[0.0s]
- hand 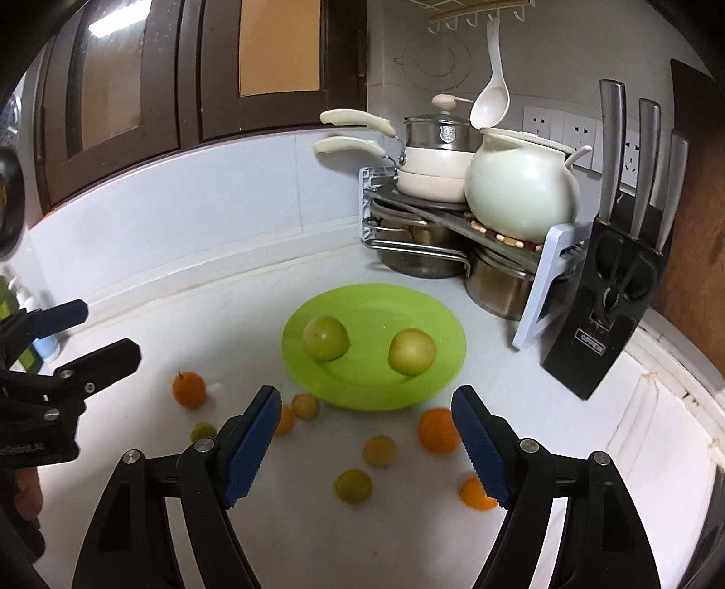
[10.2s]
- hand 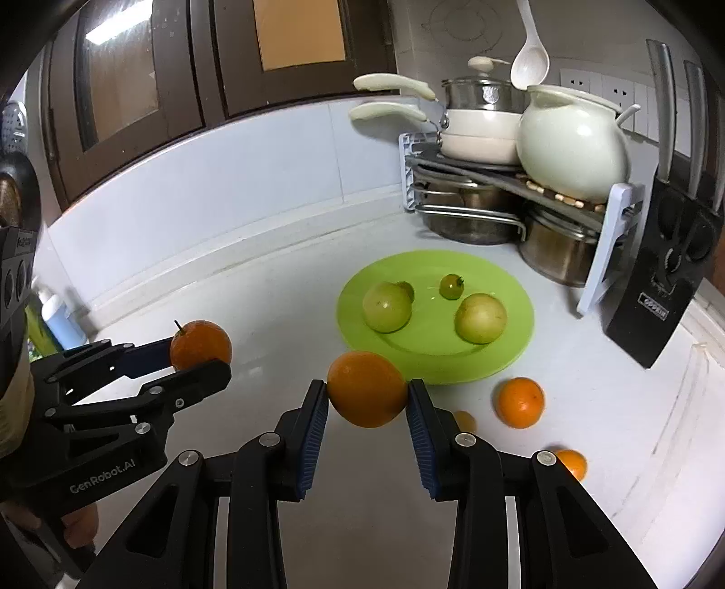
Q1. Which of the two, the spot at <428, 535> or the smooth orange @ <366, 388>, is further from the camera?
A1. The spot at <428, 535>.

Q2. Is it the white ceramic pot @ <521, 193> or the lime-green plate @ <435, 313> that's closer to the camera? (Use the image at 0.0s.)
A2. The white ceramic pot.

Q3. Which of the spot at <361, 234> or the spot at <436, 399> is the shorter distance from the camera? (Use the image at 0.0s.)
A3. The spot at <436, 399>.

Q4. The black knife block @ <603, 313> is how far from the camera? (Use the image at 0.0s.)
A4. Approx. 21.6 centimetres.

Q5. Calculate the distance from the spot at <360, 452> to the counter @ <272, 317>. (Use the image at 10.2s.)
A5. Approx. 20.7 centimetres.

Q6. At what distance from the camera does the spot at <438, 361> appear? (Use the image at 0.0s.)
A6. Approx. 30.0 centimetres.

